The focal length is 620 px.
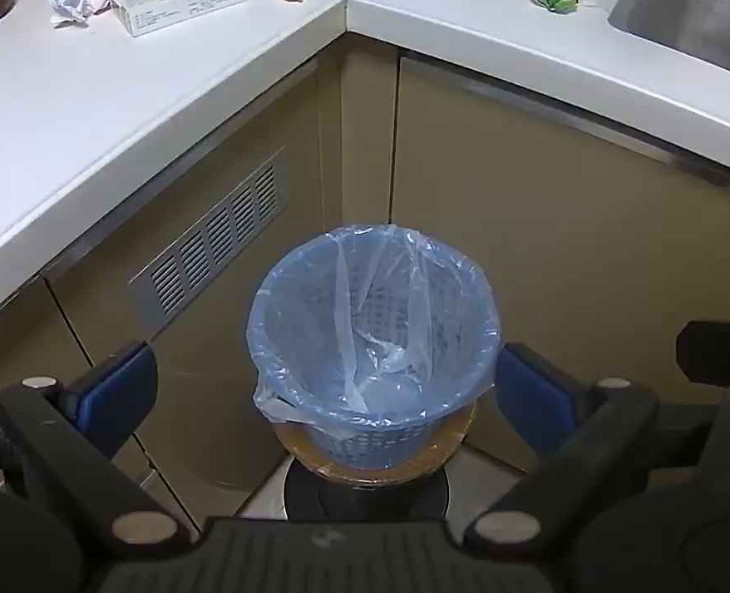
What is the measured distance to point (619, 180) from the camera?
54.1 centimetres

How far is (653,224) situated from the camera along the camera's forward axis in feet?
1.808

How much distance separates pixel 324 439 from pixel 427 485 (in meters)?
0.483

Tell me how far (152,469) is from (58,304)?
0.309m

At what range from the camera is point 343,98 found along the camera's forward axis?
675 millimetres

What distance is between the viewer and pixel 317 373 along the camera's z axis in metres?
0.740

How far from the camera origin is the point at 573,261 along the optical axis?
0.642 m

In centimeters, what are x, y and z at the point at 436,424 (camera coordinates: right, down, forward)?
(8.4, 15.3, 72.4)

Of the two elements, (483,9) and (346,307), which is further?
(346,307)

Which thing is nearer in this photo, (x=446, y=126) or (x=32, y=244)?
(x=32, y=244)

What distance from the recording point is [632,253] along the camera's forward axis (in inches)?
23.11

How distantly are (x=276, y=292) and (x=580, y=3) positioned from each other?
0.439 meters

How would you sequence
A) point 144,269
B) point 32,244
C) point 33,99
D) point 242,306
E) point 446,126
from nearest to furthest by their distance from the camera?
1. point 32,244
2. point 33,99
3. point 144,269
4. point 446,126
5. point 242,306

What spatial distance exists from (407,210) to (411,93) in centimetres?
16.3

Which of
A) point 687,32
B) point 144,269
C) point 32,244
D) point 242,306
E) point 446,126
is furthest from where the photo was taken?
point 687,32

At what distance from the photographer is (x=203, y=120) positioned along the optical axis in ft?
1.493

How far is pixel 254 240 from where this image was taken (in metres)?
0.648

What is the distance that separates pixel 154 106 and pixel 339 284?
331 mm

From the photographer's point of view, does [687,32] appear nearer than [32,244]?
No

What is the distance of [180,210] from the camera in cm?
51.5

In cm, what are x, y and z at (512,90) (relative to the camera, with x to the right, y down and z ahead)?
(14.0, -18.8, 54.3)

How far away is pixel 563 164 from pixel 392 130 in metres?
0.200

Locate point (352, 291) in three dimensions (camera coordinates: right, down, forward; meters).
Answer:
(-0.014, -0.006, 0.720)
